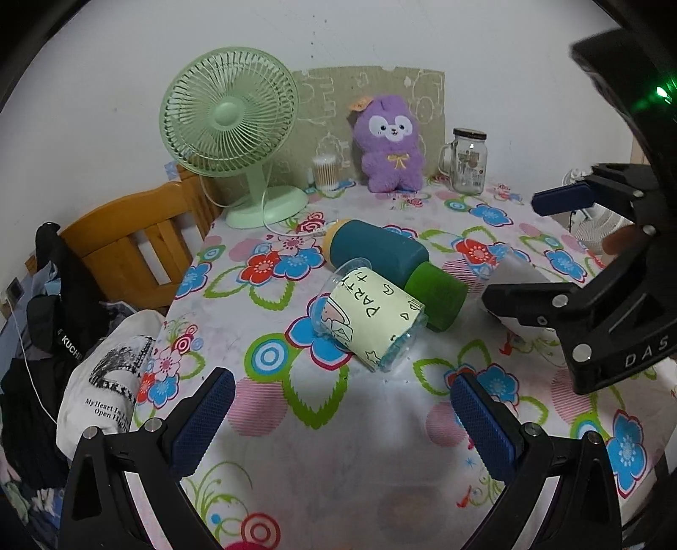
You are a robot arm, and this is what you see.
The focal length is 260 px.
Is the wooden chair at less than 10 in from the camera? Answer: No.
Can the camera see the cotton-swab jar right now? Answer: Yes.
